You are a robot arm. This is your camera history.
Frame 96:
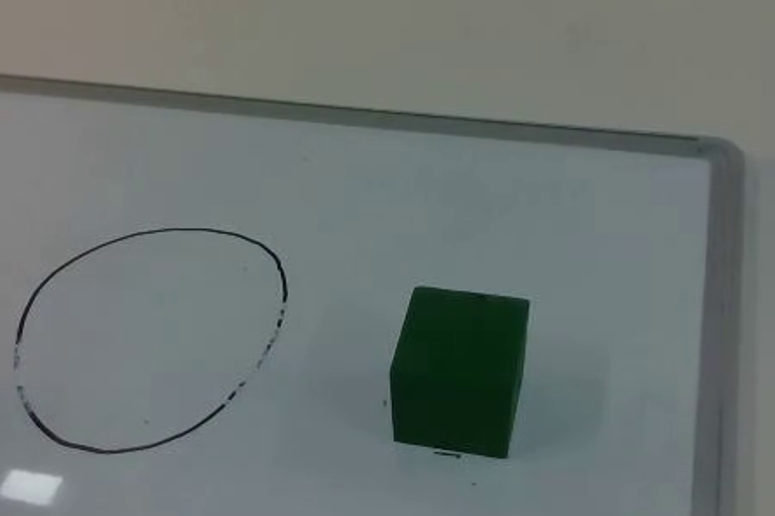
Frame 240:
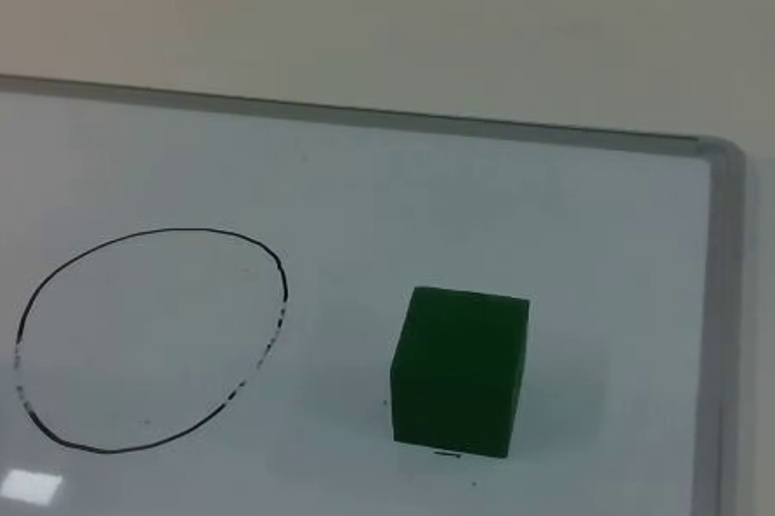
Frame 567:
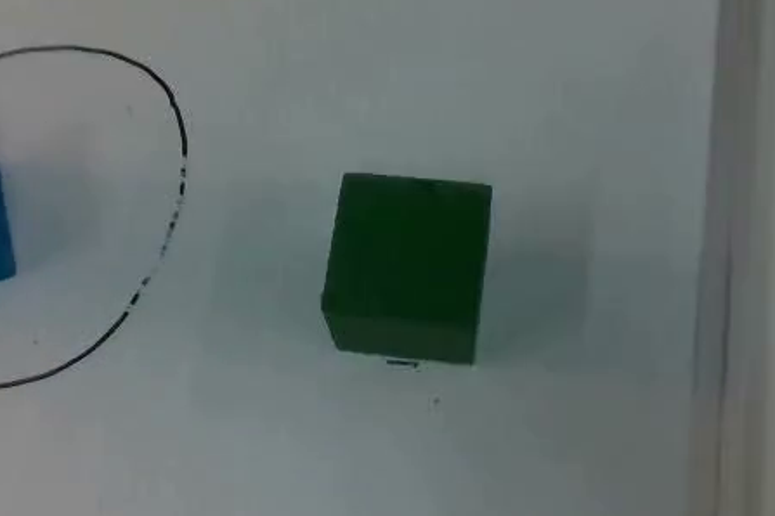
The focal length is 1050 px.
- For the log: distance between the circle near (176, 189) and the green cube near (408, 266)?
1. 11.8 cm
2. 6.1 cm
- 1
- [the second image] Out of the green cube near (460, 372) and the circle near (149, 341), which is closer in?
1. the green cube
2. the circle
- 1
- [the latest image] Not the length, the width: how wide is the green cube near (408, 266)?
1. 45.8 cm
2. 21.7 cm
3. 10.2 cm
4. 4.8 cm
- 4
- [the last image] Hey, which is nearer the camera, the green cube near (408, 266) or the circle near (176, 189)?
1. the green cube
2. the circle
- 1
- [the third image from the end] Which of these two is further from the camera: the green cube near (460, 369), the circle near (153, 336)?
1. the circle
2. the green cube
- 1
